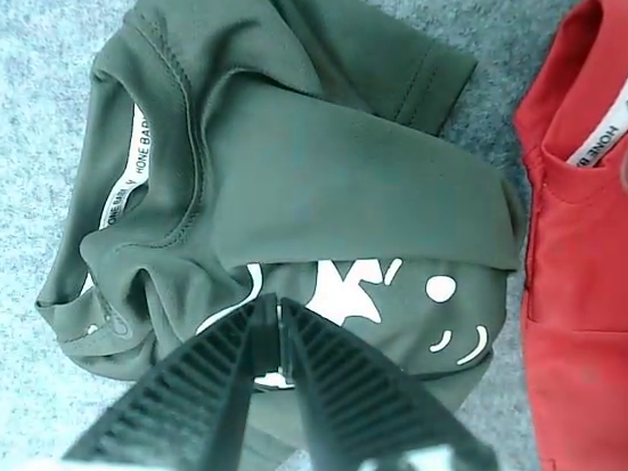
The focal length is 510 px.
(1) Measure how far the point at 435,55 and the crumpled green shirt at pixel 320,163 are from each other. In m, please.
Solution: 0.062 metres or so.
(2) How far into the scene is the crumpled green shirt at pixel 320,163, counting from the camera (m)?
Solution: Depth: 0.176 metres.
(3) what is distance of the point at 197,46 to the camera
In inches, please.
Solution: It's 6.5 inches away.
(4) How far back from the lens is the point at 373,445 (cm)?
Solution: Approximately 8.3 centimetres.
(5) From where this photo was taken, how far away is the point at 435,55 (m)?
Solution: 0.191 metres or so.
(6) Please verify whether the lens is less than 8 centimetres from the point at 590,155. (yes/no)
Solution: No.
